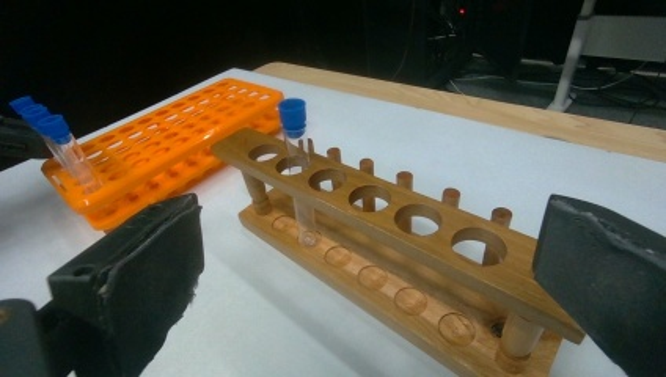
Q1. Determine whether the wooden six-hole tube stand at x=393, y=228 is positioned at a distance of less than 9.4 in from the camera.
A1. yes

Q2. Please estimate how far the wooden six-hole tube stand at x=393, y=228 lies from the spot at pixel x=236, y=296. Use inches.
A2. Around 5.7 in.

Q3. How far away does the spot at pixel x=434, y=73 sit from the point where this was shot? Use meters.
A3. Depth: 1.777 m.

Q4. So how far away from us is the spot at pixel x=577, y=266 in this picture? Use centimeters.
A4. 7.4 cm or so.

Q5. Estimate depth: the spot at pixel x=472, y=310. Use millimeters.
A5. The camera is 201 mm from the spot at pixel x=472, y=310.

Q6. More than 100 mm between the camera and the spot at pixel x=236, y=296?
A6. yes

